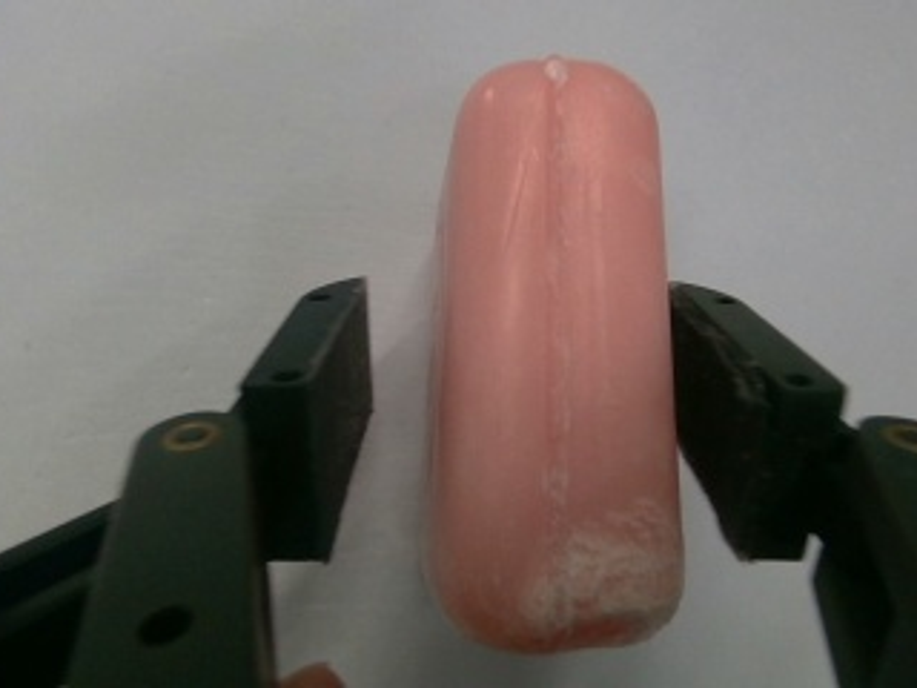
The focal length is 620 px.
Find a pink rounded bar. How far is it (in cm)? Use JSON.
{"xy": [554, 551], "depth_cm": 6.8}
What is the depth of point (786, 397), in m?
0.069
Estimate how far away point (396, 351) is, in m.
0.124
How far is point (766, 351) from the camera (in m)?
0.077
